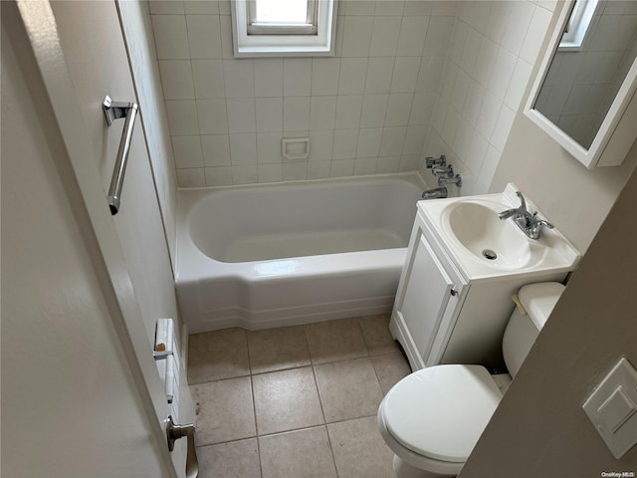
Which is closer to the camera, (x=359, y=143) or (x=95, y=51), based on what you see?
(x=95, y=51)

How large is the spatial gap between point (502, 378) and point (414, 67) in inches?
60.9

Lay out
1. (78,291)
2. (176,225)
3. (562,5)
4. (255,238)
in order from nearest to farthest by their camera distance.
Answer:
1. (78,291)
2. (562,5)
3. (176,225)
4. (255,238)

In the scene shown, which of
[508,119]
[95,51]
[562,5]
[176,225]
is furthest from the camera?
[176,225]

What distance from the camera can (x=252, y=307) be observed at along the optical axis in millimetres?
2107

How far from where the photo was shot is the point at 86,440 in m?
0.54

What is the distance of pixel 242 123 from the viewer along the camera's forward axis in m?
2.32

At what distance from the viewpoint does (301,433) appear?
181cm

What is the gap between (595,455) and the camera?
613 mm

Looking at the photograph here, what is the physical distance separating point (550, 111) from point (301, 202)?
1.42 metres

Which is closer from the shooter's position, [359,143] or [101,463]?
[101,463]

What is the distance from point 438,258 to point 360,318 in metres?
0.73

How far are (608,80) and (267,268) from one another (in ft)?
4.74

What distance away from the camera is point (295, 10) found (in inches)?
86.8

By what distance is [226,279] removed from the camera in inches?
79.4

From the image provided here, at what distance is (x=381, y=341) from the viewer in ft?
7.19

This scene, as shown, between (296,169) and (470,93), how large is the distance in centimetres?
99

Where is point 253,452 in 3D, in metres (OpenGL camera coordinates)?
(-0.25, -0.82, -1.74)

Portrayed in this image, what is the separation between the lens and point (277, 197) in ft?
8.47

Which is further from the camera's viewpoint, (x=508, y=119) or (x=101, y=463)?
(x=508, y=119)

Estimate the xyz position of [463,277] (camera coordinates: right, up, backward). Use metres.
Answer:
(0.49, -0.13, -1.52)

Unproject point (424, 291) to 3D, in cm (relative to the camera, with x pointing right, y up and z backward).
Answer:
(43, -21, -181)

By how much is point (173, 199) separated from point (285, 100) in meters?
0.75
